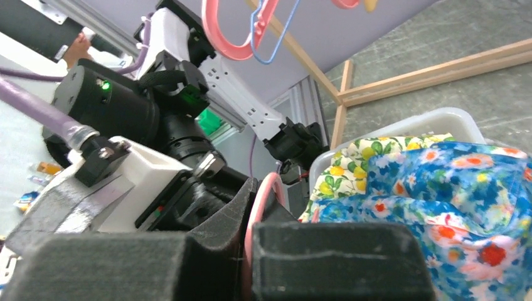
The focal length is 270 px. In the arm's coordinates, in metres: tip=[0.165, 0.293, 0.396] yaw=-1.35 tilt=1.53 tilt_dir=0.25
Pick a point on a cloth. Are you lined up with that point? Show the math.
Cloth: pixel (451, 188)
Where the gripper would land if it went straight down: (435, 289)
Gap right in the picture ≈ 0.076 m
Gap up in the picture ≈ 0.068 m
Picture right, in the arm's axes = (cos(yaw), sin(yaw)) = (cos(-1.35), sin(-1.35)) = (0.219, -0.976)
Picture up, in the arm's axes = (-sin(yaw), cos(yaw)) = (0.976, 0.219)
Move = gap right * picture right + gap up * picture up = 0.076 * (0.219, -0.976) + 0.068 * (0.976, 0.219) = (0.083, -0.059) m
New position = tip + move = (0.165, 0.293) + (0.083, -0.059) = (0.248, 0.234) m
Distance to move = sqrt(0.083^2 + (-0.059)^2) = 0.102 m
Lined up (within 0.02 m)? 0.102 >= 0.02, so no
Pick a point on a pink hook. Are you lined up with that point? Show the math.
Pink hook: pixel (243, 49)
Where the gripper would land if it went straight down: (435, 289)
Gap right in the picture ≈ -0.049 m
Gap up in the picture ≈ 0.200 m
Picture right, in the arm's axes = (cos(yaw), sin(yaw)) = (cos(-1.35), sin(-1.35)) = (0.219, -0.976)
Picture up, in the arm's axes = (-sin(yaw), cos(yaw)) = (0.976, 0.219)
Move = gap right * picture right + gap up * picture up = -0.049 * (0.219, -0.976) + 0.200 * (0.976, 0.219) = (0.184, 0.092) m
New position = tip + move = (0.165, 0.293) + (0.184, 0.092) = (0.349, 0.385) m
Distance to move = sqrt(0.184^2 + 0.092^2) = 0.206 m
Lined up (within 0.02 m)? 0.206 >= 0.02, so no
